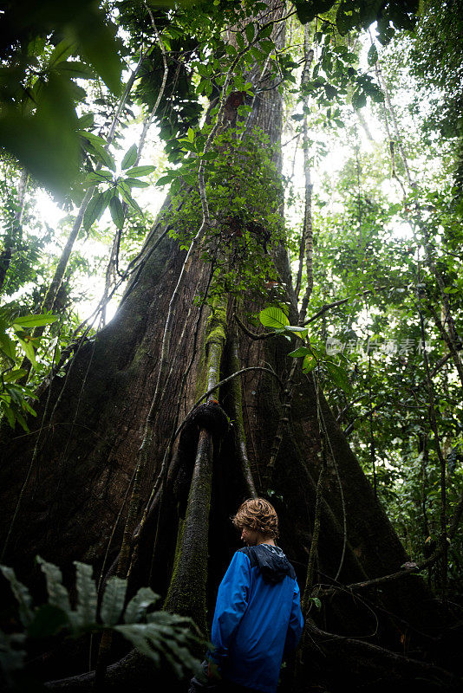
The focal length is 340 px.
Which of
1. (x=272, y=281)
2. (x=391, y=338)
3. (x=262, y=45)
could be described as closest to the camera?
(x=262, y=45)

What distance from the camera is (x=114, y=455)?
267 centimetres

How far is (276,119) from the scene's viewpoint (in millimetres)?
5598

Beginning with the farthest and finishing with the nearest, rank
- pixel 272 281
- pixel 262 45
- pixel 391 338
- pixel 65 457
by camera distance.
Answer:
pixel 391 338, pixel 272 281, pixel 65 457, pixel 262 45

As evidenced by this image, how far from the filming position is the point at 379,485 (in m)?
4.88

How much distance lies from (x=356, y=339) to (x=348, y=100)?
242 inches

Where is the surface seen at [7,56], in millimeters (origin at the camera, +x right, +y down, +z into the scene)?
(-358, -463, 544)

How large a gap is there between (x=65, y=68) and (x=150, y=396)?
269cm

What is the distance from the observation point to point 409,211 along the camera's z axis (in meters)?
4.63

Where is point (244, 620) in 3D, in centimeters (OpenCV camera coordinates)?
(6, 129, 160)

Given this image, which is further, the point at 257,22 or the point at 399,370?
the point at 399,370

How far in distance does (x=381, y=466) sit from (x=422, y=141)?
5.80 metres

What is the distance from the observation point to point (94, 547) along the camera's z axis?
88.7 inches

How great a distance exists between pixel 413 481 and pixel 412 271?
3.48 m

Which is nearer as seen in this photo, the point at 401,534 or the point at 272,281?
the point at 272,281

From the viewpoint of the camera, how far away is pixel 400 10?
1653 mm

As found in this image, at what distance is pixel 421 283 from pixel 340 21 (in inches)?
122

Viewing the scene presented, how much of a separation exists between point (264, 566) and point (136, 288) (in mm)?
3042

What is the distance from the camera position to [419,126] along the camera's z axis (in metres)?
6.05

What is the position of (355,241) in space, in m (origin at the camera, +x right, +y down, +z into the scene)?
(2.19, -1.86, 6.01)

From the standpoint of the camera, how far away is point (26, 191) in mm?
6195

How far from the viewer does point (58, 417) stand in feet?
8.59

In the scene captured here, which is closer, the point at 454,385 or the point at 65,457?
the point at 65,457
